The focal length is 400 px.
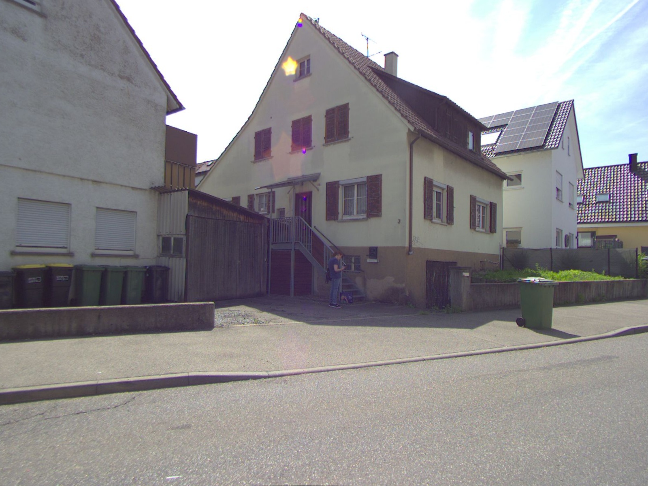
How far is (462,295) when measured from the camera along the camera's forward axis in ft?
36.2

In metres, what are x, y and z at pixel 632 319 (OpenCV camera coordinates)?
(7.19, 1.73, 9.67)

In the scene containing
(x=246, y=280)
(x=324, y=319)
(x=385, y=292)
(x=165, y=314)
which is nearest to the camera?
(x=165, y=314)

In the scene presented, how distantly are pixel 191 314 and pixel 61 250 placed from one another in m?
5.30

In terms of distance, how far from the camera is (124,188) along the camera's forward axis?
38.0ft

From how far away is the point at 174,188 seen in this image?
1316 centimetres

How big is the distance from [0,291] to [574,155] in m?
29.4

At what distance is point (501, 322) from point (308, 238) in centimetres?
774

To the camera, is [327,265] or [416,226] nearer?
[327,265]

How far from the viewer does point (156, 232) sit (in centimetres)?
1239

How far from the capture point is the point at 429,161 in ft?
45.4

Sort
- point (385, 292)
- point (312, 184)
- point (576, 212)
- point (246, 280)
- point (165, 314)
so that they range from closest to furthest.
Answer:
point (165, 314) → point (385, 292) → point (246, 280) → point (312, 184) → point (576, 212)

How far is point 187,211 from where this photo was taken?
11709 millimetres

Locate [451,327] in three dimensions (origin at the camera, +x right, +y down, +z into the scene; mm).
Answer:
(2691, 1725, 8579)

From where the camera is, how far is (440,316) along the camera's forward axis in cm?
967

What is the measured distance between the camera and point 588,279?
14030 mm

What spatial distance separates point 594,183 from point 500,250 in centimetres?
1800

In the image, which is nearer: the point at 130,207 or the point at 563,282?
the point at 130,207

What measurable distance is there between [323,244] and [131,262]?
19.4ft

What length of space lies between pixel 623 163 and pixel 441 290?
1074 inches

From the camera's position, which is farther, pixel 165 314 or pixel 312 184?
pixel 312 184

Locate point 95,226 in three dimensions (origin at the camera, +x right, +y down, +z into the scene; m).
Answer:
(-6.45, -0.44, 10.96)

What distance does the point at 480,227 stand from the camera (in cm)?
1797
